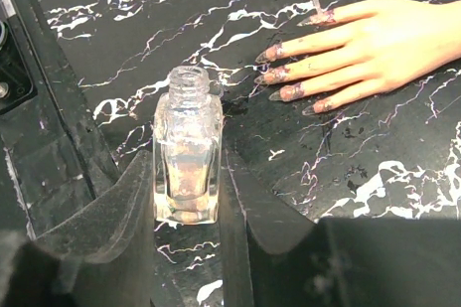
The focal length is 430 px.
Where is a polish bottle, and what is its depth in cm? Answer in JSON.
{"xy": [188, 113], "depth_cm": 12.6}
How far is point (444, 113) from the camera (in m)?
0.375
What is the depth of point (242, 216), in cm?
8.5
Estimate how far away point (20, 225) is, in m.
0.405
